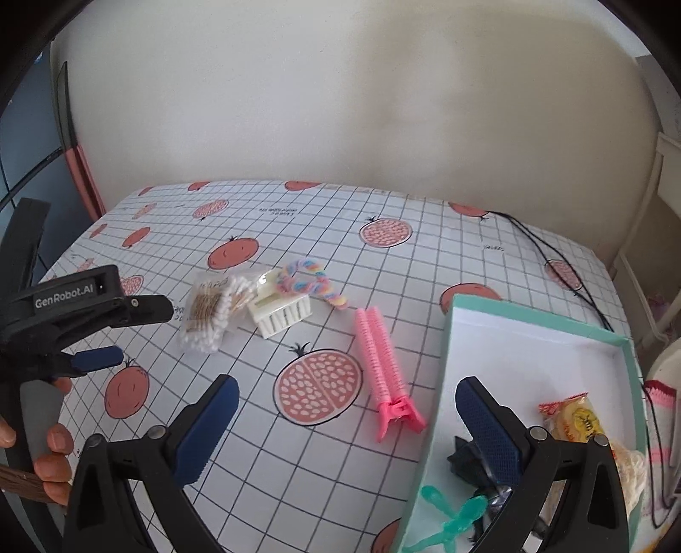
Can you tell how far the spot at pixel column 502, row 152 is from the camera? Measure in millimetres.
Somewhere near 328 mm.
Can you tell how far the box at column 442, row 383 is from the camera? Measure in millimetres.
Somewhere near 159 mm.
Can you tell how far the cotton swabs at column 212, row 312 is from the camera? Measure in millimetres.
Somewhere near 198 mm.
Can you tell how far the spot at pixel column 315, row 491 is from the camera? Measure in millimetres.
Somewhere near 141 mm.
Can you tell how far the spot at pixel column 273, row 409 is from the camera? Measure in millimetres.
Somewhere near 183 mm.
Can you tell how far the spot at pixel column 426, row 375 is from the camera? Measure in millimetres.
Somewhere near 196 mm.
